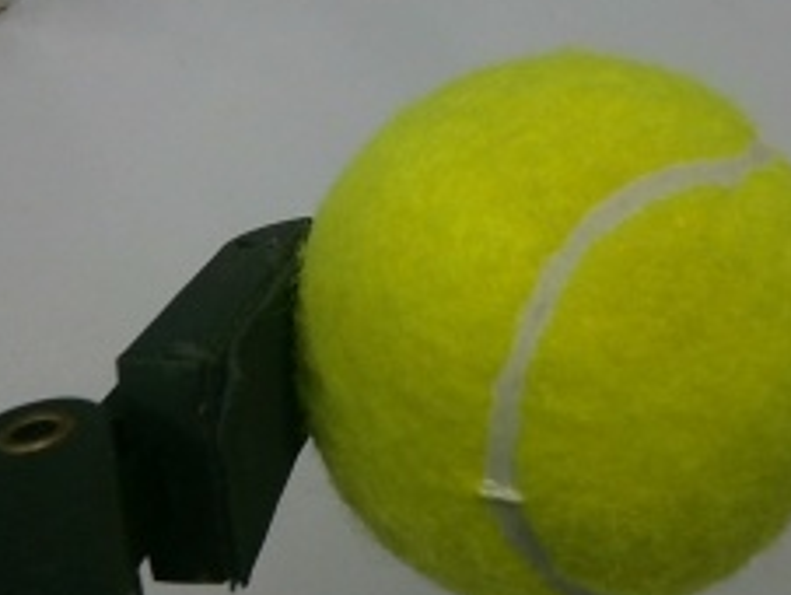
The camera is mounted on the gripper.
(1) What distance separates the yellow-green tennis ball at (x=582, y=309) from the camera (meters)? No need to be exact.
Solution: 0.07 meters
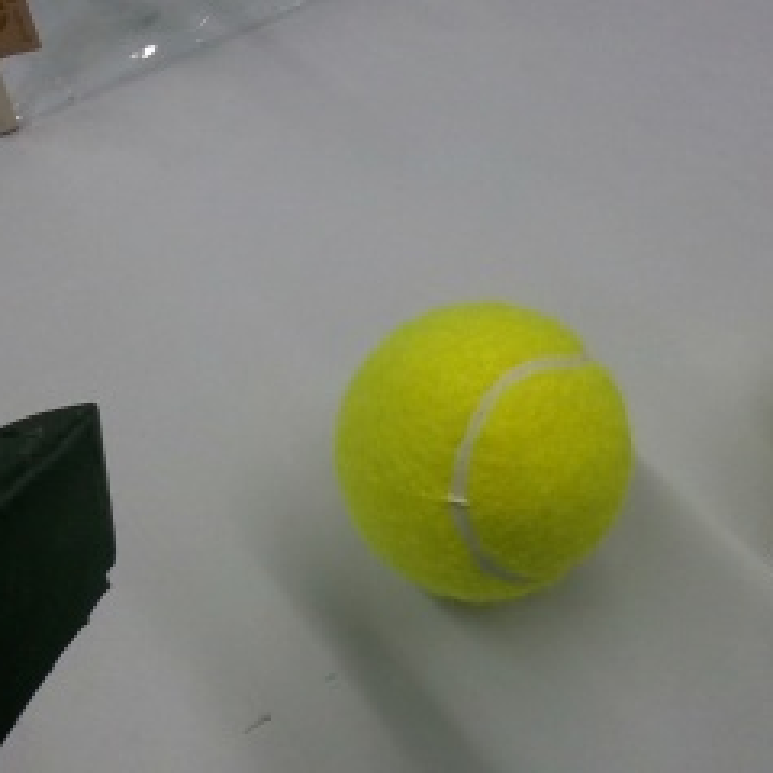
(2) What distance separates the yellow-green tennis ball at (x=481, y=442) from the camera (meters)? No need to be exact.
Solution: 0.13 meters
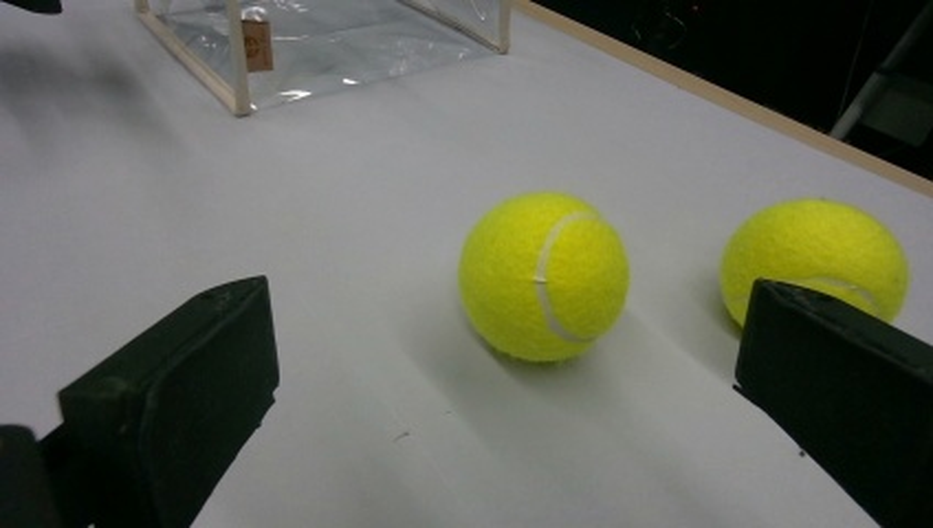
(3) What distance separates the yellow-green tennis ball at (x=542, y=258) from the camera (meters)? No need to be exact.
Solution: 0.16 meters
